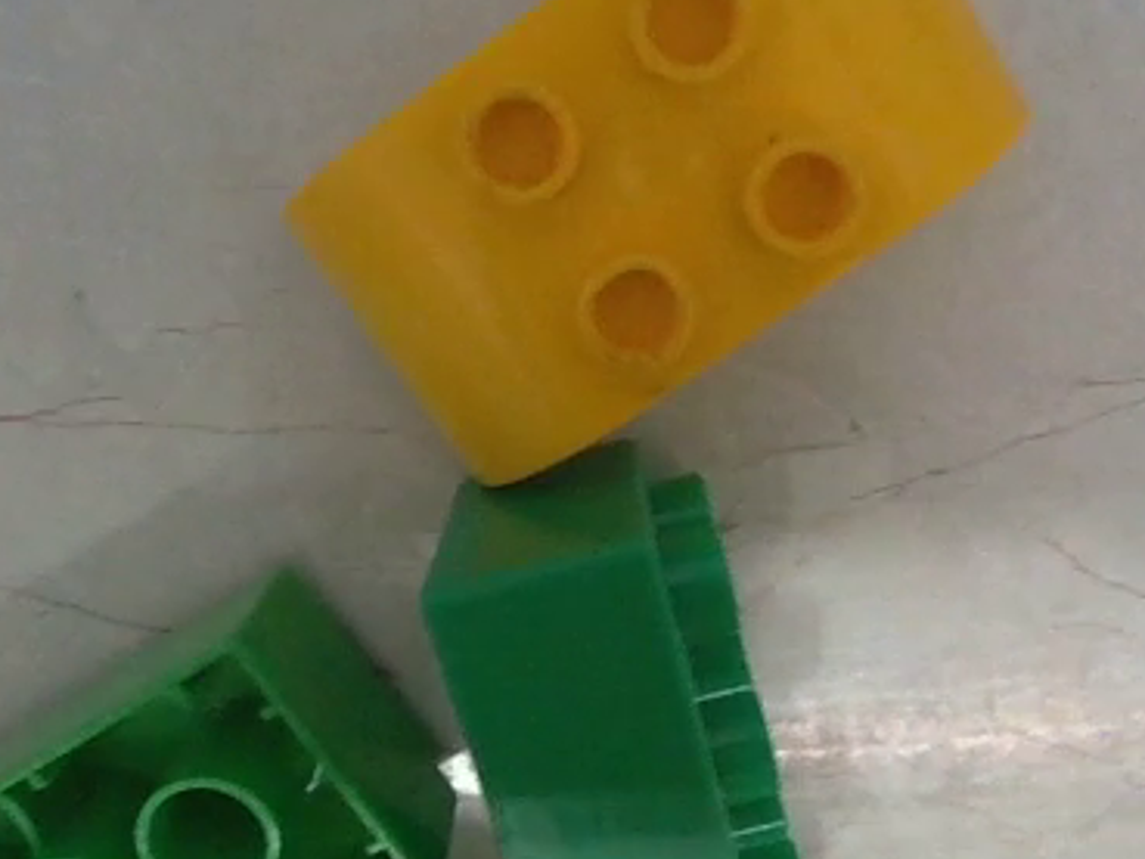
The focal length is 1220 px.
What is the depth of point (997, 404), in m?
0.124
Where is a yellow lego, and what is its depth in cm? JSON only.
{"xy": [764, 88], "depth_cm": 9.7}
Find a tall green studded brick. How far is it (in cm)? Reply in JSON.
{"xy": [578, 593], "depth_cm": 9.5}
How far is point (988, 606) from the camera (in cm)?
13.1
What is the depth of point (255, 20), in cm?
11.2
